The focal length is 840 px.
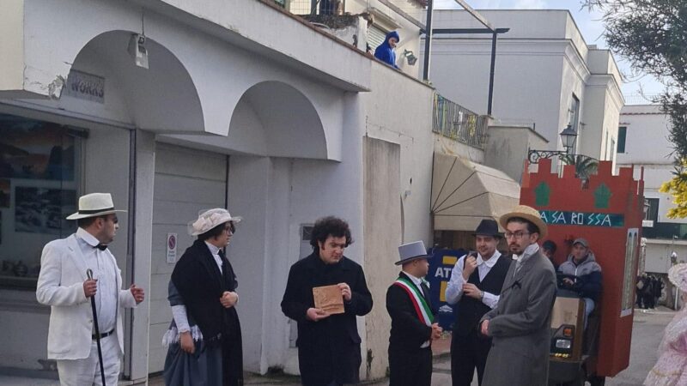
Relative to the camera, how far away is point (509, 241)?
20.1 feet

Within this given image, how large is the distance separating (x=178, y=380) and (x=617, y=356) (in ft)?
17.9

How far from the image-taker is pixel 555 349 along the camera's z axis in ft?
28.1

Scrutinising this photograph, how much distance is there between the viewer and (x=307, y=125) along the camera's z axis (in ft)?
33.2

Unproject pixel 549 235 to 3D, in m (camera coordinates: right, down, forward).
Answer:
(2.35, 0.49, 9.59)

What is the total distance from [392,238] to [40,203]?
5103 millimetres

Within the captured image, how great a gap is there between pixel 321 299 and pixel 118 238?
2.46 meters

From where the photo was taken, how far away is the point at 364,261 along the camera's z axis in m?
10.5

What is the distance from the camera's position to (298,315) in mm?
6320

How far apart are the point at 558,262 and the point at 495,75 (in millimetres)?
17039

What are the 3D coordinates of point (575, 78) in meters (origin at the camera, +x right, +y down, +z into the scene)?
(7.63, -3.76, 27.50)

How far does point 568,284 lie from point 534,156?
34.1 feet

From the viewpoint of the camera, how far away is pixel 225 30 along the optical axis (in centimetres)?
749

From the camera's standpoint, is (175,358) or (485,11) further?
(485,11)

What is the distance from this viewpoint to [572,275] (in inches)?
351

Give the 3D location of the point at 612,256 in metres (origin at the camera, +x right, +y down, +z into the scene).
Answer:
(2.96, 0.70, 9.21)

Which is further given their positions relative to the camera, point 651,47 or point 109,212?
point 651,47

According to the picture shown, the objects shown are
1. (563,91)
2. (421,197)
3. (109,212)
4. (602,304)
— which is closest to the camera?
(109,212)

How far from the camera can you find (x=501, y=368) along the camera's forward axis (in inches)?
237

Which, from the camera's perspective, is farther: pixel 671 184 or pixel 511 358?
pixel 671 184

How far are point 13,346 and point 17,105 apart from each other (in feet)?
7.75

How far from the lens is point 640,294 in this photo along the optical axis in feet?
107

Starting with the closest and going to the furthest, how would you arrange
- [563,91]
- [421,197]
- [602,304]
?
[602,304], [421,197], [563,91]
